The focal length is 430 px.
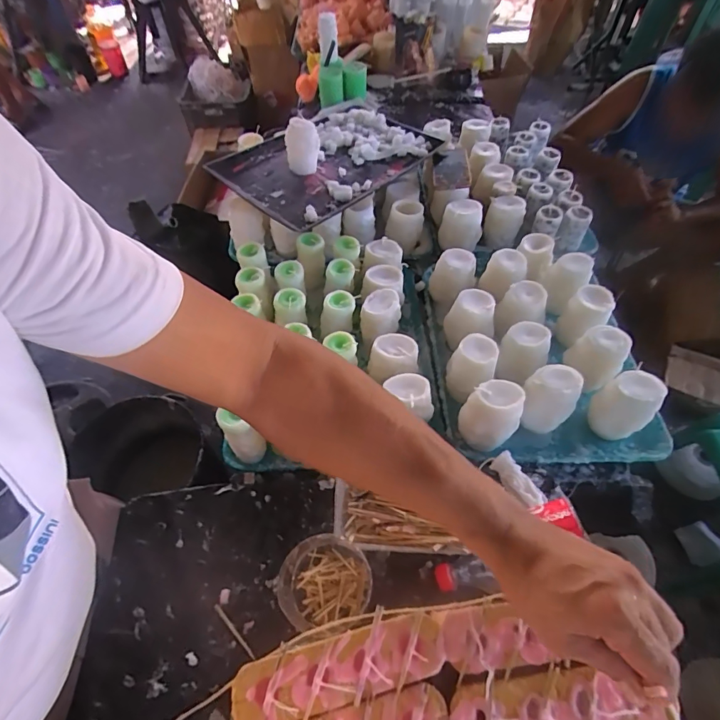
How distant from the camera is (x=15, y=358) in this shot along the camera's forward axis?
0.799 ft

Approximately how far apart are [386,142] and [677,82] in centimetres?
99.0

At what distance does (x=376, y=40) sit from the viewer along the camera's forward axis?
4.720 feet

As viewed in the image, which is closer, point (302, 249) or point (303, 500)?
point (303, 500)

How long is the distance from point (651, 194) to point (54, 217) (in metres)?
1.606

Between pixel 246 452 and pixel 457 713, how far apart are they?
16.77 inches

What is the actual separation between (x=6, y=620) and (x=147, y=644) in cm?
30.8

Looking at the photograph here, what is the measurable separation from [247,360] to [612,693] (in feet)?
1.197

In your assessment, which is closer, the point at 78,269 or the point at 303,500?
the point at 78,269

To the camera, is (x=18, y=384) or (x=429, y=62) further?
(x=429, y=62)

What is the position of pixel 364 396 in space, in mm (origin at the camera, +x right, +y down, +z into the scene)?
(4, 29, 341)

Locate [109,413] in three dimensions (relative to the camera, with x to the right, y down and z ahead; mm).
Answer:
(-691, 146, 1200)

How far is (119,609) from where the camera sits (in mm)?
530

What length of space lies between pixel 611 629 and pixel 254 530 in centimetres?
44.1

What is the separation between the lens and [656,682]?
0.861 feet

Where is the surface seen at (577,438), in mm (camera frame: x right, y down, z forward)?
(351, 126, 700)

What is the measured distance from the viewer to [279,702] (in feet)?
1.043

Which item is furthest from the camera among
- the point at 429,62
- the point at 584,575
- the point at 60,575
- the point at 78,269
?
the point at 429,62

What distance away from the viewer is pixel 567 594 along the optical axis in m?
0.287

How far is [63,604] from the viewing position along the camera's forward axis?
334 mm

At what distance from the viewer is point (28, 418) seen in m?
0.271

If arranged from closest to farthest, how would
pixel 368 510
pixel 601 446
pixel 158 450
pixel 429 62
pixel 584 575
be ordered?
pixel 584 575 < pixel 368 510 < pixel 601 446 < pixel 158 450 < pixel 429 62

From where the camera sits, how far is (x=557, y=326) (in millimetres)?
831
